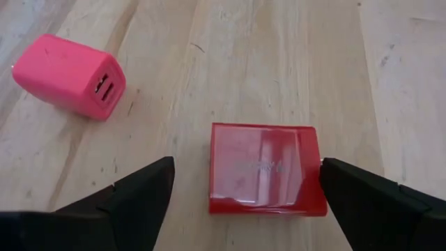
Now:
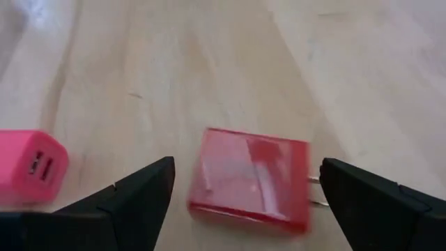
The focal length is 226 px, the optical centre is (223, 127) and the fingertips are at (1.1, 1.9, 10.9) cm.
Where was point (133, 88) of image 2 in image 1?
[197, 40]
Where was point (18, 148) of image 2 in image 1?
[93, 66]
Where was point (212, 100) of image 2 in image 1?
[270, 76]
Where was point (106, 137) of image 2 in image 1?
[162, 79]
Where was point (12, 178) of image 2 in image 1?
[84, 92]
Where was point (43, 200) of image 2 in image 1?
[99, 118]
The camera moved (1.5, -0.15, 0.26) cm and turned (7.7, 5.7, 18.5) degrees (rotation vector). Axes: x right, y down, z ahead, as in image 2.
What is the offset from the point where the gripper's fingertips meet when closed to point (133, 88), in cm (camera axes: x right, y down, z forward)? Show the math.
In image 1: (197, 40)
Lens distortion: small
With the camera's turn undone = (197, 40) rotated by (-7.7, -5.7, -18.5) degrees = (154, 87)
Disparity in x = 154 − 133 = 21 px
Pixels from centre = 154 − 223 = -69 px
Depth = (focal length × move right − pixels from centre × move ahead) / disparity = (226 × 1.5 − (-69) × 0.26) / 21 = (339 − (-17.94)) / 21 = 356.94 / 21 = 17.0 cm
Right of the camera = (x − centre x) × depth / focal length = (133 − 223) × 17.0 / 226 = -6.8 cm
Down from the camera = (y − centre y) × depth / focal length = (88 − 127) × 17.0 / 226 = -2.9 cm
From the fingertips = (right, down, depth) − fingertips = (-6.8, -2.9, 17.0) − (1.1, 1.9, 10.9) = (-7.9, -4.8, 6.1) cm
Between the fingers? no
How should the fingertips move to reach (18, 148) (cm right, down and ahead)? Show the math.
In image 1: (93, 66)
Lens distortion: small
With the camera's turn undone = (93, 66) rotated by (-7.7, -5.7, -18.5) degrees = (55, 144)
Disparity in x = 55 − 18 = 37 px
Pixels from centre = 55 − 223 = -168 px
Depth = (focal length × move right − pixels from centre × move ahead) / disparity = (226 × 1.5 − (-168) × 0.26) / 37 = (339 − (-43.68)) / 37 = 382.68 / 37 = 10.3 cm
Right of the camera ≈ -9.5 cm
Down from the camera ≈ 1.0 cm
From the fingertips = (right, down, depth) − fingertips = (-9.5, 1.0, 10.3) − (1.1, 1.9, 10.9) = (-10.6, -0.9, -0.6) cm
Between the fingers? no
